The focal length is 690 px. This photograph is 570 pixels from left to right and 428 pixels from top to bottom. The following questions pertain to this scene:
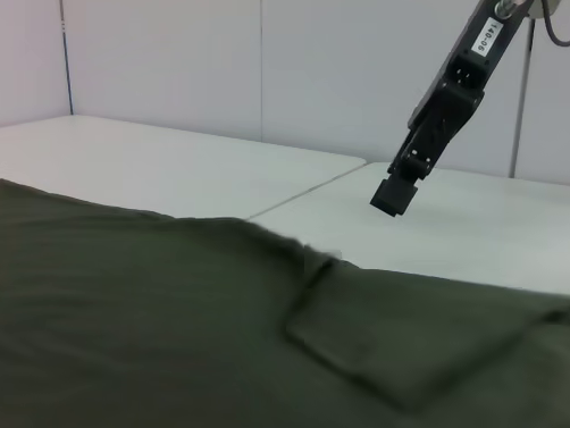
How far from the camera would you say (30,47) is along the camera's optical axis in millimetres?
1067

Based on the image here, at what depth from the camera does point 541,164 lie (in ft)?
2.670

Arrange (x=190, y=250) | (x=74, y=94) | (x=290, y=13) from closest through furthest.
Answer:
1. (x=190, y=250)
2. (x=290, y=13)
3. (x=74, y=94)

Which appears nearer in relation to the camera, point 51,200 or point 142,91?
point 51,200

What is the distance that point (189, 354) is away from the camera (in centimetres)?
41.3

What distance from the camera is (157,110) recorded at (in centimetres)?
107.3

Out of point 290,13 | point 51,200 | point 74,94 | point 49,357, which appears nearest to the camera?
point 49,357

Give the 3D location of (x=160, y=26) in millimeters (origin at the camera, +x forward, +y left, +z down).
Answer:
(1023, 180, -272)

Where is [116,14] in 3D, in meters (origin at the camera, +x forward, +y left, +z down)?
(1.055, 0.251, -0.298)

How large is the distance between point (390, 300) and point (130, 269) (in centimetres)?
20.1

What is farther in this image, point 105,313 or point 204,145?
point 204,145

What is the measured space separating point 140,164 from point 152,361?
49.5 cm

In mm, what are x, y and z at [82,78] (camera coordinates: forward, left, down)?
(1127, 323, -216)

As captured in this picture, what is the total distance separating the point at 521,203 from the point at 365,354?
389mm

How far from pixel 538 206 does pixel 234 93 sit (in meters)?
0.462

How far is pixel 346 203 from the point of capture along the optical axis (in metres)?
0.726

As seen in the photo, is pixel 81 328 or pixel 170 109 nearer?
pixel 81 328

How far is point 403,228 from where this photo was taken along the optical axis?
0.651 metres

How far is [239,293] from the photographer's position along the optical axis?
49.7 centimetres

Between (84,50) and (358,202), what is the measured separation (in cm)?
59.4

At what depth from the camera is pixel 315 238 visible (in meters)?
0.620

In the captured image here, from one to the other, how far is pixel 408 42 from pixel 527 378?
21.64 inches

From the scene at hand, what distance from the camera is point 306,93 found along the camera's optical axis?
0.938 meters
